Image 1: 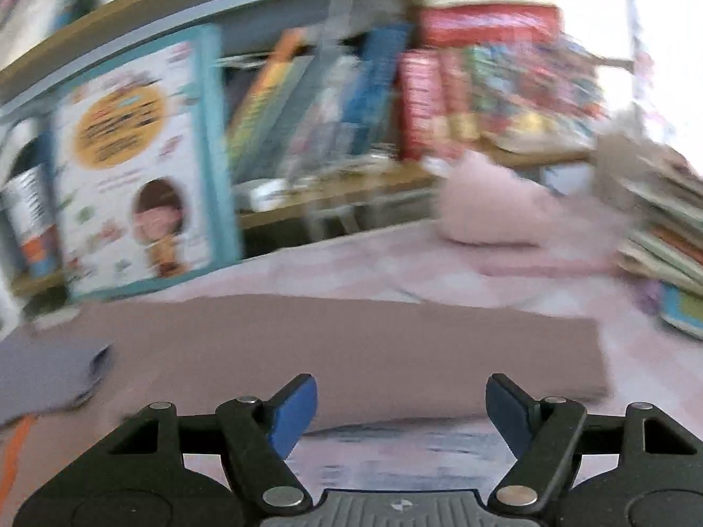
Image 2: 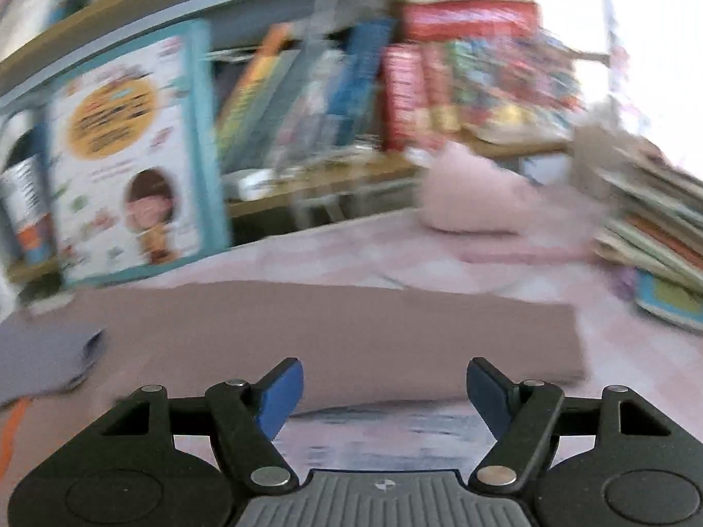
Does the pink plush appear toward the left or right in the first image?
right
